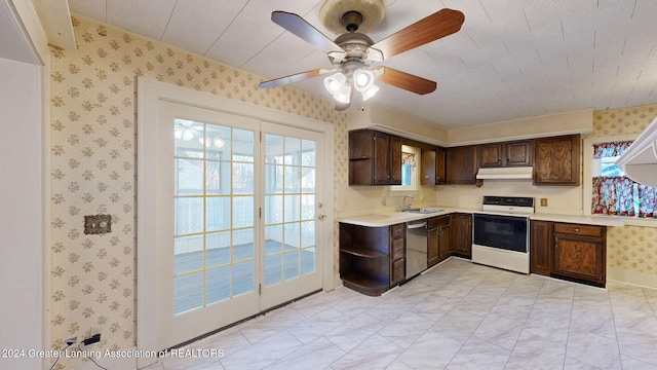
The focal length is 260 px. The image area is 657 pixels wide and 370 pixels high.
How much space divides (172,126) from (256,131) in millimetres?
741

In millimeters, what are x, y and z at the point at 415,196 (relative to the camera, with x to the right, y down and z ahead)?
(1596, 217, 4875)

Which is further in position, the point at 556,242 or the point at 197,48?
the point at 556,242

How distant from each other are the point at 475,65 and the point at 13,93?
3.18 m

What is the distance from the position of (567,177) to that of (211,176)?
4755 millimetres

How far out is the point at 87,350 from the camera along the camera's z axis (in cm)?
177

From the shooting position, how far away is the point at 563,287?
343cm

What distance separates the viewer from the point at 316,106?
3.22 metres

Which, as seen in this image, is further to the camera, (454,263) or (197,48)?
(454,263)

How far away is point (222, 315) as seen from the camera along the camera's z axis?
2.44 m

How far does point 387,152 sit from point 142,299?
3.12 meters

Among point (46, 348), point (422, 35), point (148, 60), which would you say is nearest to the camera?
point (422, 35)

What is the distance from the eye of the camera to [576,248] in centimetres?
352

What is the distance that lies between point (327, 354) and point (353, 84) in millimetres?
2020

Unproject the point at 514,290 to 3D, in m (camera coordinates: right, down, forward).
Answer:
(2.35, 1.32, 3.33)

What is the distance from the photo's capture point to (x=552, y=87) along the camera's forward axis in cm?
287

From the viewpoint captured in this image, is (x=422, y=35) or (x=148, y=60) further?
(x=148, y=60)

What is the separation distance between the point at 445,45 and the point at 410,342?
2.41 metres

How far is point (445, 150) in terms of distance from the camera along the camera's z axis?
5145mm

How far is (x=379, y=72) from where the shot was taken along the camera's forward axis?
5.31 ft

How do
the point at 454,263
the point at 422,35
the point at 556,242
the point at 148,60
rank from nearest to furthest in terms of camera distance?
1. the point at 422,35
2. the point at 148,60
3. the point at 556,242
4. the point at 454,263

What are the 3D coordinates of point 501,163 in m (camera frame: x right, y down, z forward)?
(2.89, -0.35, 4.43)

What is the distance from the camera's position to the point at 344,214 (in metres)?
3.56
